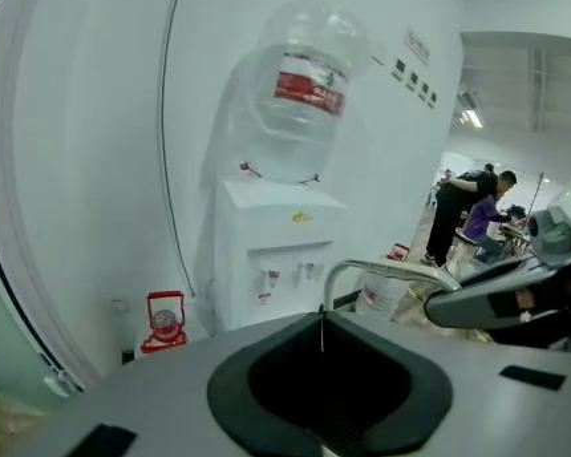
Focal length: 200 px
the surface at x=465, y=255 z distance from camera - 70.8 in
point-to-point distance the surface at x=223, y=261–the surface at x=156, y=221 - 9.4 in
spatial distance the surface at x=465, y=255 to the surface at x=299, y=286 - 94.9 in
